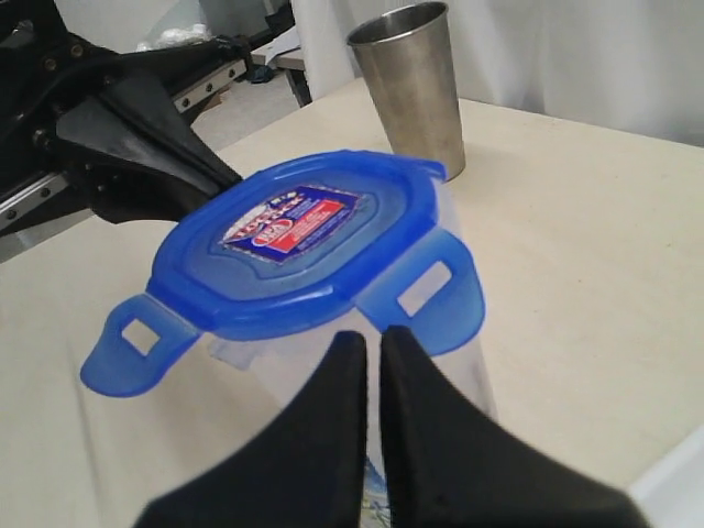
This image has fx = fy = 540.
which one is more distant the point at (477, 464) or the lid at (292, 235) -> lid at (292, 235)
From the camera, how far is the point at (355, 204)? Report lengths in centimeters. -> 15.3
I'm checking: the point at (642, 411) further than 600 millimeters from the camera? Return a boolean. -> False
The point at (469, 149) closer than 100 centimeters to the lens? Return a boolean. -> True
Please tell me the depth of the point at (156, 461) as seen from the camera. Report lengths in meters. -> 0.348
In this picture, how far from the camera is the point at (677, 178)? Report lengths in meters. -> 0.416
